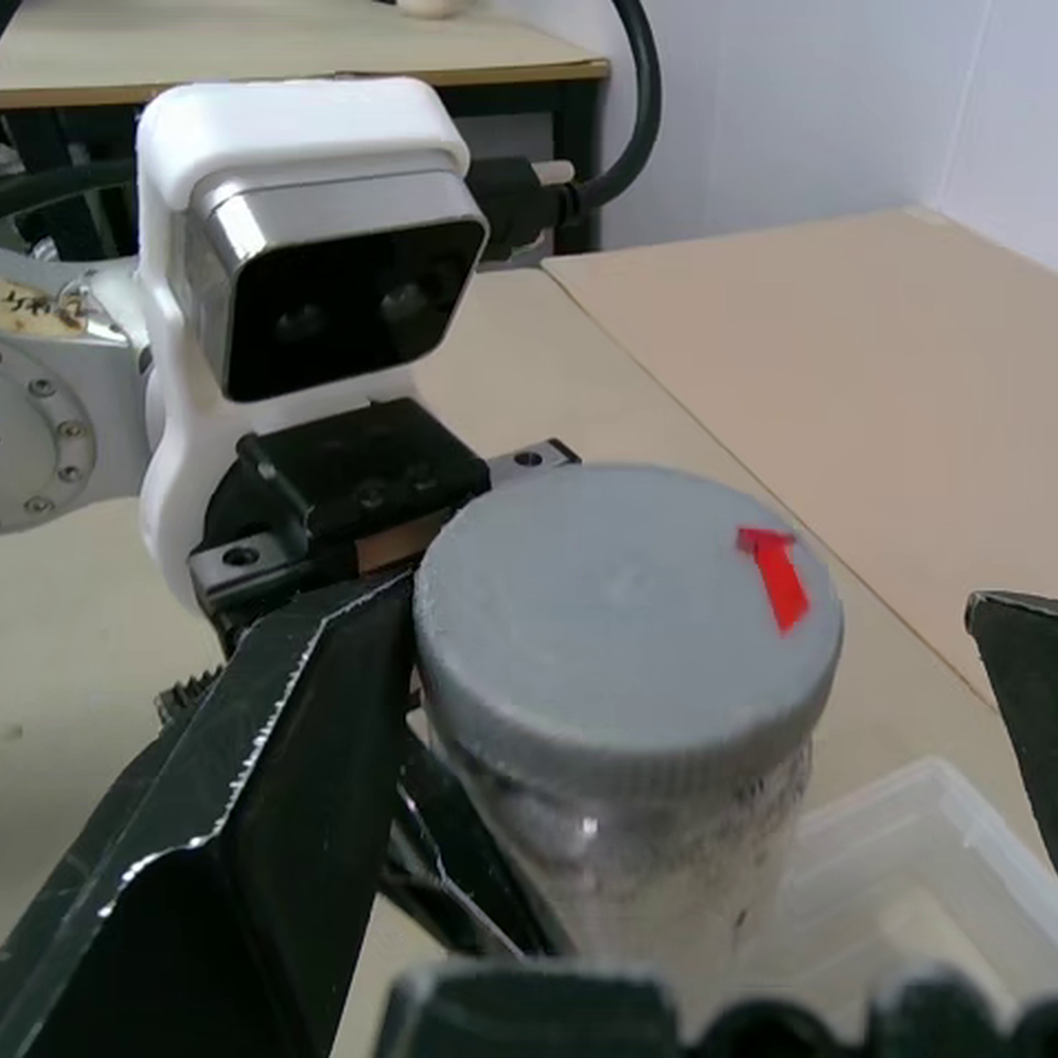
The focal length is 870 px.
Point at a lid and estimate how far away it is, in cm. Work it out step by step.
Pixel: (779, 578)
Endpoints: (417, 631), (840, 631)
Apparent size = 840 - 417 = 423 px
Physical size: about 4.6 cm
Distance = focal length * physical size / apparent size = 870 * 4.6 / 423 = 9.5 cm
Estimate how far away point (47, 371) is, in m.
0.190
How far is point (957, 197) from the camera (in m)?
0.796
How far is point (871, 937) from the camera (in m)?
0.278
